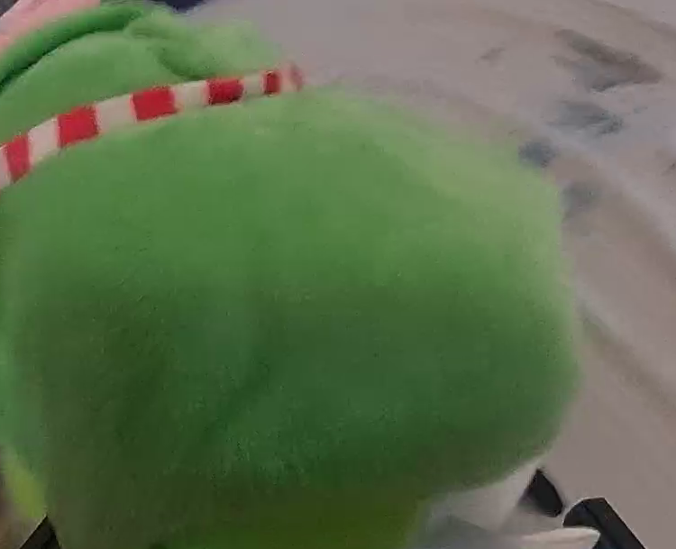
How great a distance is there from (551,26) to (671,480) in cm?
26.5

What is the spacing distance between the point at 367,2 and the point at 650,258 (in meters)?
0.25

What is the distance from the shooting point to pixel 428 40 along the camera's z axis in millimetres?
303

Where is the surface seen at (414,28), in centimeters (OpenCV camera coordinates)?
(4.6, -15.1, 31.4)

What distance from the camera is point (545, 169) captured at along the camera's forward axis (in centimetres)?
23.0

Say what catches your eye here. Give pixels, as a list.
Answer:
- red-and-white striped band (138, 107)

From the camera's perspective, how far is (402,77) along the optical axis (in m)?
0.28

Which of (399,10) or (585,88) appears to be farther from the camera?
(399,10)

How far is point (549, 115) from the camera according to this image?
0.820 feet

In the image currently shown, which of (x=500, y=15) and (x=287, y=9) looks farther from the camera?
(x=287, y=9)

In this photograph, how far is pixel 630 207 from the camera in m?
0.21

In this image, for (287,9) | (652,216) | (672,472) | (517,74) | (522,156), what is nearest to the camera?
(672,472)

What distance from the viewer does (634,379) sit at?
6.66 inches

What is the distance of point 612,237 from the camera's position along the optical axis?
0.20 meters

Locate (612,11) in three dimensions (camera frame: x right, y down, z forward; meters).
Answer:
(0.176, -0.176, 0.302)

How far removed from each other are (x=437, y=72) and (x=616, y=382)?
0.616ft

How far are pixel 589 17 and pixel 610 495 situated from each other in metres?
0.29

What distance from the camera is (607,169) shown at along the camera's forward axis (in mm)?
225
